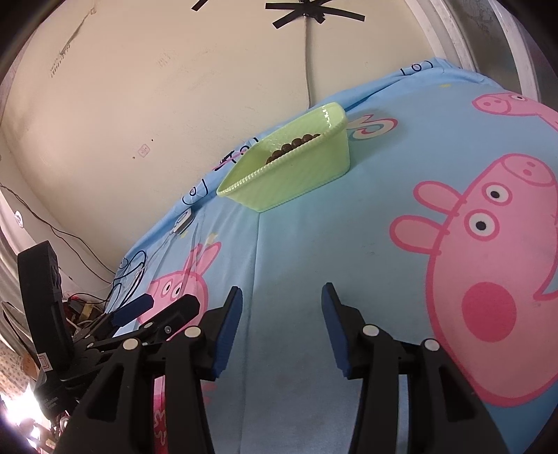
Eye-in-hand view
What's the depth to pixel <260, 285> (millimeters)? about 177 mm
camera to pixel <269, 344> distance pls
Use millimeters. about 132 mm
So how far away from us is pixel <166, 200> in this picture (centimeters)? about 52.2 cm
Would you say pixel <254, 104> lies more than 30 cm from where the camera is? yes
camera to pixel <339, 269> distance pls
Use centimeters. about 14.1 cm
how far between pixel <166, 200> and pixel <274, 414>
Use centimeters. about 56.8 cm
